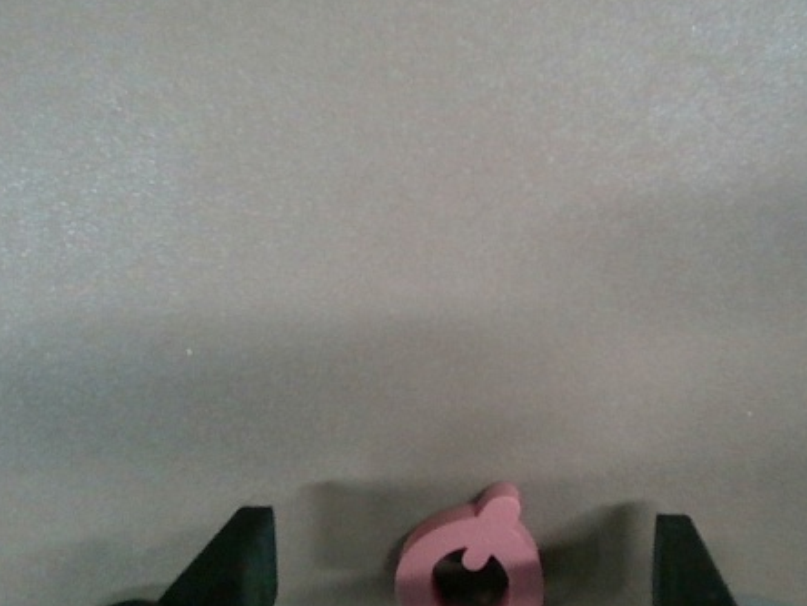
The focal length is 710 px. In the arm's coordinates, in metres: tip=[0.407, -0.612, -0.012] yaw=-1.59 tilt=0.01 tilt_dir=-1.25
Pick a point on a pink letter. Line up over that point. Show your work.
Pink letter: at (469, 575)
Going straight down, the gripper lands at: (465, 552)
Gap right in the image ~ 0.001 m
Gap up in the image ~ -0.004 m
Image right, in the arm's axes = (cos(yaw), sin(yaw)) = (cos(-1.59), sin(-1.59)) = (-0.019, -1.000)
Image up, in the arm's axes = (-sin(yaw), cos(yaw)) = (1.000, -0.019)
Move = gap right * image right + gap up * image up = 0.001 * (-0.019, -1.000) + (-0.004) * (1.000, -0.019) = (-0.004, -0.001) m
Goal = tip + move = (0.407, -0.612) + (-0.004, -0.001) = (0.403, -0.613) m
Distance to move = sqrt((-0.004)**2 + (-0.001)**2) = 0.004 m
Lined up before the move (within 0.02 m)? 0.004 < 0.02, so yes
